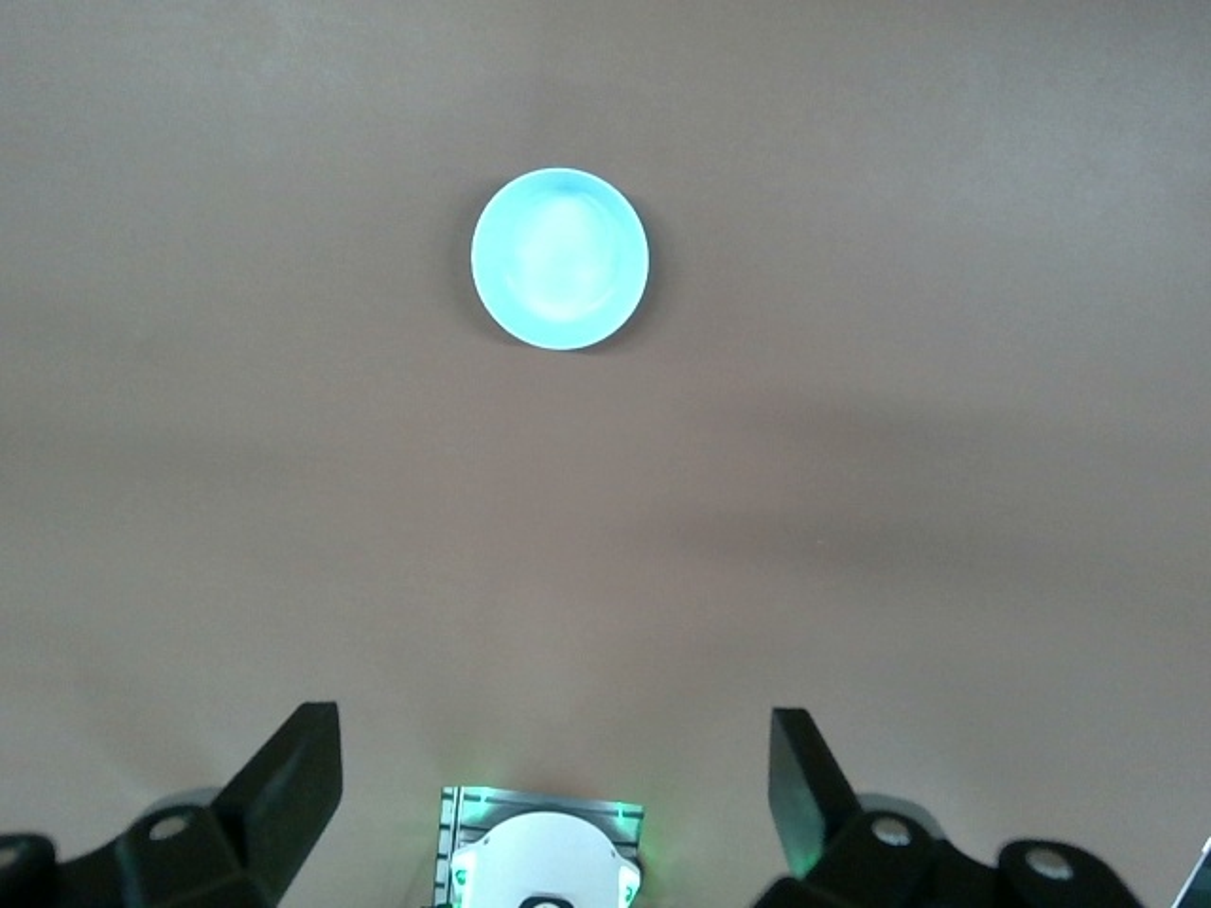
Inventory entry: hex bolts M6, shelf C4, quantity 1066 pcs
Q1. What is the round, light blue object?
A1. It looks like a small bowl or dish.

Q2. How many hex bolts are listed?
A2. 1066 pcs

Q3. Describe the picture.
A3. A light blue round dish sits on a plain grey-brown surface, with a robot gripper's black fingers and a white part between them at the bottom edge.

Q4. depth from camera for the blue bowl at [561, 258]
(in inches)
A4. ~21.1 inches

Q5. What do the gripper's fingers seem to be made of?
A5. Black plastic or metal

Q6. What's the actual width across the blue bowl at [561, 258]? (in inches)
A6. ~5.0 inches

